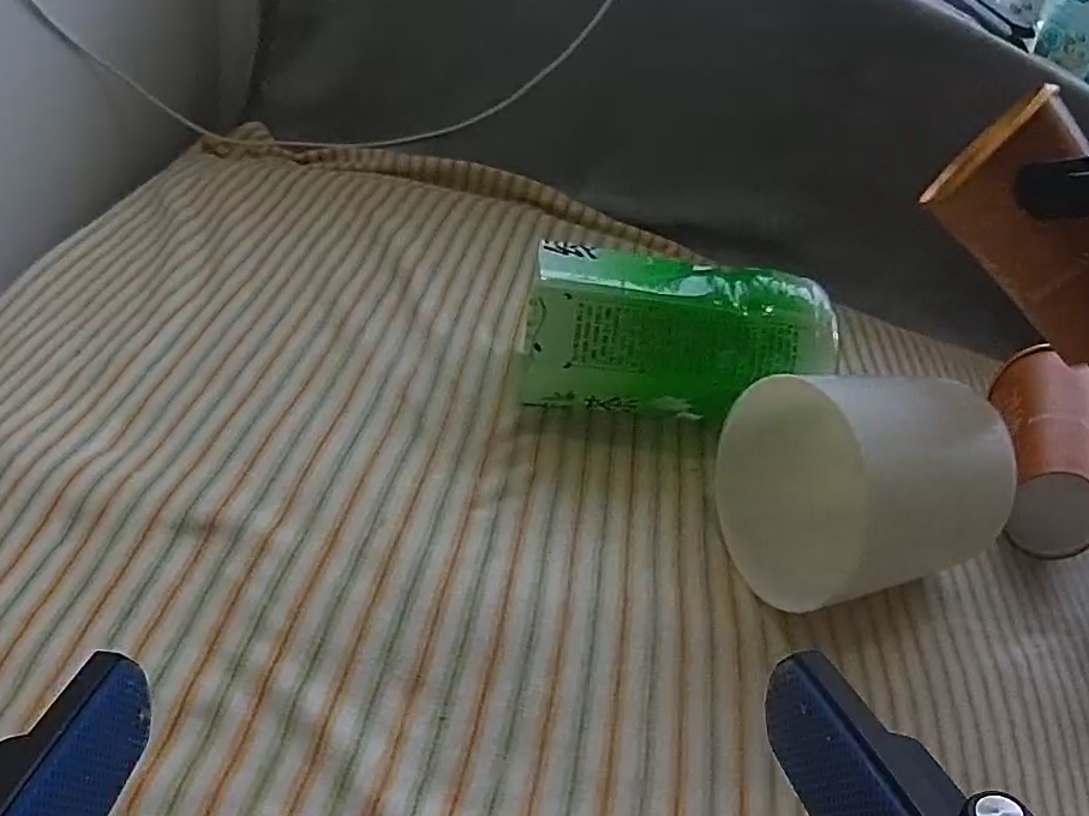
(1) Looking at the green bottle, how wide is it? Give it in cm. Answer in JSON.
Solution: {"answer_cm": 5.7}
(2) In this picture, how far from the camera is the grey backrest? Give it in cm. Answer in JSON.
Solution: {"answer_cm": 39.0}
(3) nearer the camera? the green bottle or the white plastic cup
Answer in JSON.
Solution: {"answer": "white plastic cup"}
